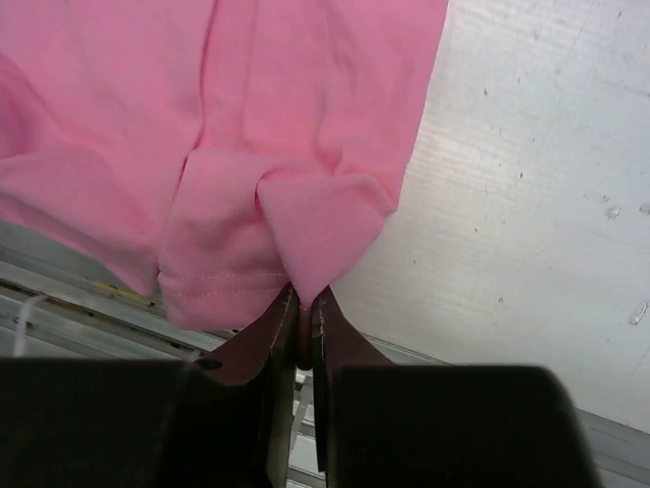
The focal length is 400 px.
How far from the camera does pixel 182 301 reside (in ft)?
0.523

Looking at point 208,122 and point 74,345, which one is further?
point 74,345

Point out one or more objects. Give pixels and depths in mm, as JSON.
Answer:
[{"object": "pink t-shirt", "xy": [296, 153], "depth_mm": 191}]

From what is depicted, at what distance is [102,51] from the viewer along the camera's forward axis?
7.56 inches

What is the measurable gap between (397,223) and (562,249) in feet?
0.271

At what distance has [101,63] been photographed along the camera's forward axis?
192 millimetres

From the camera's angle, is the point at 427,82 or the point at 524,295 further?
the point at 524,295

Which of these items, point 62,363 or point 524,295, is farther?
point 524,295

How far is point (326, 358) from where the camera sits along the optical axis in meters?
0.078

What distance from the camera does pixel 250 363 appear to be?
7.6 centimetres

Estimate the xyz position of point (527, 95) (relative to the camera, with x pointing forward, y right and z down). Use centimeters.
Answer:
(18.9, 9.7, -7.4)

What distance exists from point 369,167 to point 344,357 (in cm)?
12.2

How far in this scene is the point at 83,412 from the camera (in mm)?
31

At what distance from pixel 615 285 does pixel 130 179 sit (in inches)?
9.51

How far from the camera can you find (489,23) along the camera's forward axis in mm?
187

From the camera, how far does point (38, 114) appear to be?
0.620ft

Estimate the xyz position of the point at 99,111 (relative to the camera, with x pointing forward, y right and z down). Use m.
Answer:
(0.192, -0.110, -0.068)

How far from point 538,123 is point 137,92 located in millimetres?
195
